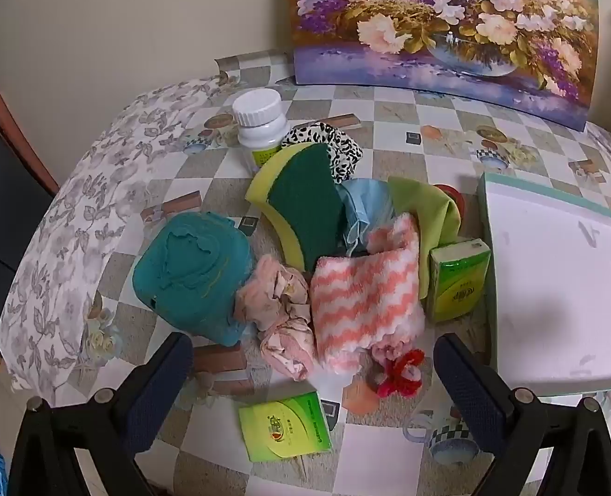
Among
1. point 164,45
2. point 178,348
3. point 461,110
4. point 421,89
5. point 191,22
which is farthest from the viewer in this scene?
point 164,45

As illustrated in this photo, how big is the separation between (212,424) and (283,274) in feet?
0.476

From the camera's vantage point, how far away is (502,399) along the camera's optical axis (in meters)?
0.059

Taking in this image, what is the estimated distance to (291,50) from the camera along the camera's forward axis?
1.451 feet

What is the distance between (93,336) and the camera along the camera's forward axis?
25.3cm

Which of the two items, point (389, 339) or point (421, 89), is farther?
point (421, 89)

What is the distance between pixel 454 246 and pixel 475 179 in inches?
6.31

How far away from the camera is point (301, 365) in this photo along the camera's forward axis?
20.8 centimetres

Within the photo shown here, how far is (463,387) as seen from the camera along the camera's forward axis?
77mm

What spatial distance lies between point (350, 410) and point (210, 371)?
0.407ft

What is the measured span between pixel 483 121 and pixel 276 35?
421 millimetres

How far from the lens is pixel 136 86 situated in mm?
579

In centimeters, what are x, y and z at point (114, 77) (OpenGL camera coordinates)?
(-53.2, 47.8, -55.2)

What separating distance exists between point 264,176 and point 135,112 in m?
0.569

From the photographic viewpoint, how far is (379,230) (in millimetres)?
233

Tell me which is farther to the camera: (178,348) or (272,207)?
(272,207)

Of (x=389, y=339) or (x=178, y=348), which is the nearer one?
(x=178, y=348)

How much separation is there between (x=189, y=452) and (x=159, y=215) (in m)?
0.278

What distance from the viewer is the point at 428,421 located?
17.9 centimetres

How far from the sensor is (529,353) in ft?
0.609

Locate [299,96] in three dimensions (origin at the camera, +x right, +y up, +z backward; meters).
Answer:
(-0.011, 0.255, -0.430)

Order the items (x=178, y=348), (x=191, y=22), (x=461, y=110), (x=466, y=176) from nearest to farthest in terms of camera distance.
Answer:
(x=178, y=348)
(x=466, y=176)
(x=461, y=110)
(x=191, y=22)

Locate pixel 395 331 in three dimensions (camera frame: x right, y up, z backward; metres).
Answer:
(0.061, -0.057, -0.183)
